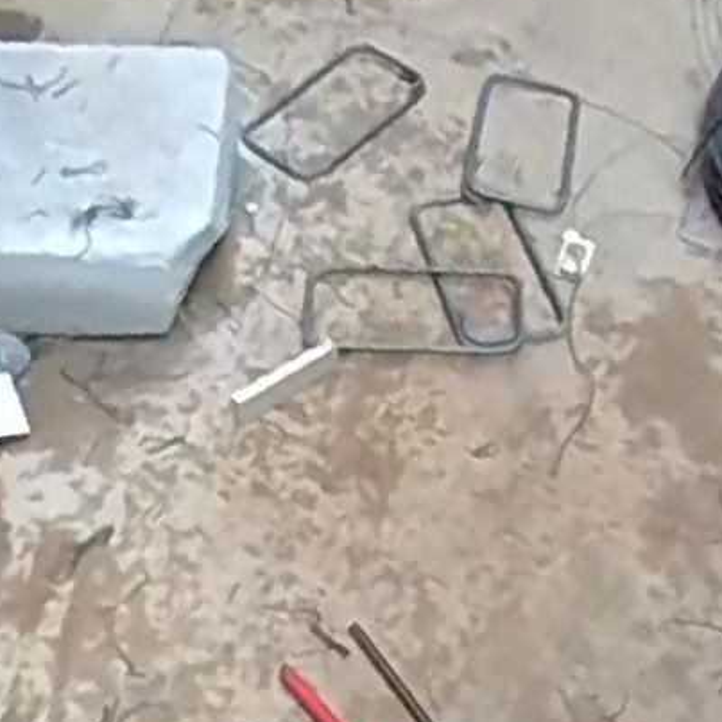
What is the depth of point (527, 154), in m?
0.90
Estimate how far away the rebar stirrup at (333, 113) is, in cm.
90.9
